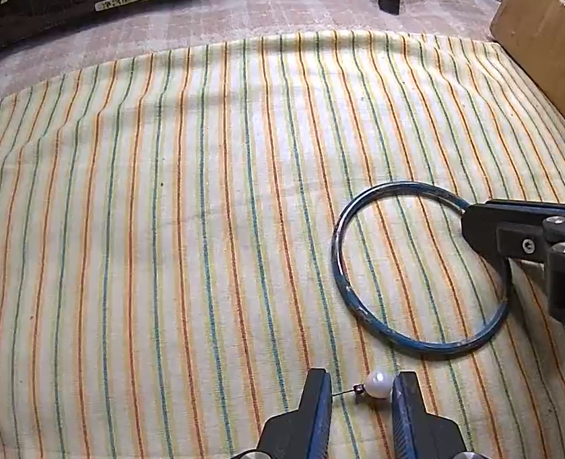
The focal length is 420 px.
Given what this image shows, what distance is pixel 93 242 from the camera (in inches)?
5.62

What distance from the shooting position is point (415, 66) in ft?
0.67

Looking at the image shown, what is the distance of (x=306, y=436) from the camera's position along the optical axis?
3.37 inches

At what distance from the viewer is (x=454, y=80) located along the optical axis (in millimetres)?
204

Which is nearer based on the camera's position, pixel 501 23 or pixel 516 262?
pixel 516 262

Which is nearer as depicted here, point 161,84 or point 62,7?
point 161,84

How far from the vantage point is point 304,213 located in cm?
15.3

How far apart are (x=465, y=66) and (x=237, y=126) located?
136 millimetres

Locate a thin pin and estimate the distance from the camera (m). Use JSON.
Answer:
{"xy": [379, 385], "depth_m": 0.118}

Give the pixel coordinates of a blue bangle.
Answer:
(357, 291)

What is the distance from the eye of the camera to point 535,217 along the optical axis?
120mm

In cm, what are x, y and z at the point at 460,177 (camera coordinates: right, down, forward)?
(7.7, -2.4, 16.9)

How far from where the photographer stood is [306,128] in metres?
0.17

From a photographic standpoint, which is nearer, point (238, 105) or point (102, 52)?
point (238, 105)

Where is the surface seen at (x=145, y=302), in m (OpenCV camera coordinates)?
(-0.047, 0.023, 0.133)

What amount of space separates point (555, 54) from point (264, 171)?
0.594ft

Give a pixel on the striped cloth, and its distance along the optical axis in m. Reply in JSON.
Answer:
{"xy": [88, 258], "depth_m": 0.140}

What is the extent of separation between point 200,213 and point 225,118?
0.05 metres

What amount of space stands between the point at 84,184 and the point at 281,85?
0.10 meters

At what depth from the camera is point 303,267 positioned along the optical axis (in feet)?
0.47
